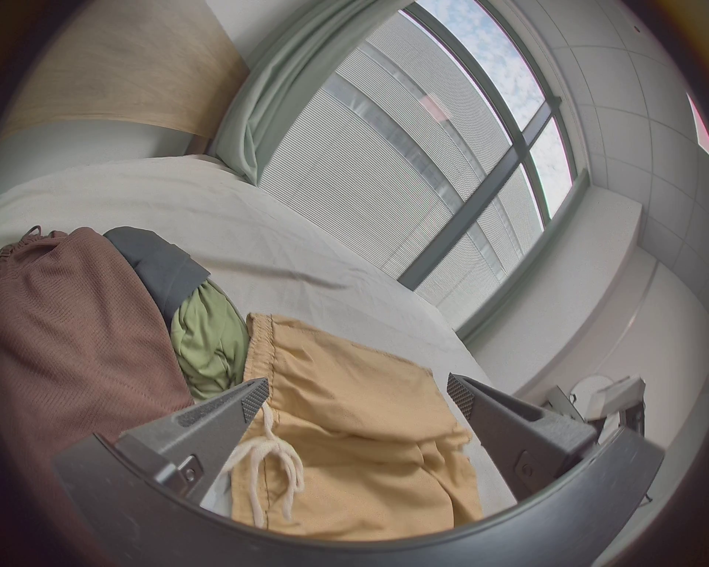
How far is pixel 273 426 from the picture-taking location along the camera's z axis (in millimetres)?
132

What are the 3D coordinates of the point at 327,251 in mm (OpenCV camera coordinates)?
(-110, -138, 787)

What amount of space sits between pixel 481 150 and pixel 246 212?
1.576m

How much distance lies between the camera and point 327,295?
0.476 metres

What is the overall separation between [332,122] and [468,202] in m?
1.088

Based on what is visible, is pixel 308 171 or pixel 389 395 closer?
pixel 389 395

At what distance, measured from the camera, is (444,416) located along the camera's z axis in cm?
31.5

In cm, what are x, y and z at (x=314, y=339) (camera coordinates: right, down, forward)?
(-6.1, 8.5, 28.4)

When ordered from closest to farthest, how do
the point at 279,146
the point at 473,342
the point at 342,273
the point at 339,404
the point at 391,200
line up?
the point at 339,404 < the point at 342,273 < the point at 279,146 < the point at 391,200 < the point at 473,342

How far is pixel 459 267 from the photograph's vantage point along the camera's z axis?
4.971ft

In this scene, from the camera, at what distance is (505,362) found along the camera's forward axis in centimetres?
144.5

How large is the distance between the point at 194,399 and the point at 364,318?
1.383 feet

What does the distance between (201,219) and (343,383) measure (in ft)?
1.393

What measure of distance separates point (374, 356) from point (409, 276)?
1.216 meters

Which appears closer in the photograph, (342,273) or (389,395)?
(389,395)

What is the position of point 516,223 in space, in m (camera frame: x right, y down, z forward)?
(1.493, -0.556, 1.375)

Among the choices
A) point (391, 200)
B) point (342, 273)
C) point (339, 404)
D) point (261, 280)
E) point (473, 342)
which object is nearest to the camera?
point (339, 404)

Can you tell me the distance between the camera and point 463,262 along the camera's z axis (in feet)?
4.910

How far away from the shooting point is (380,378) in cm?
30.6

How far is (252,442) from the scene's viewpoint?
113mm

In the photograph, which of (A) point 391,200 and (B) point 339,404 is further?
(A) point 391,200

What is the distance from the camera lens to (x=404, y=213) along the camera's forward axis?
1225 mm

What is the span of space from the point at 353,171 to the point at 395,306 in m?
0.790
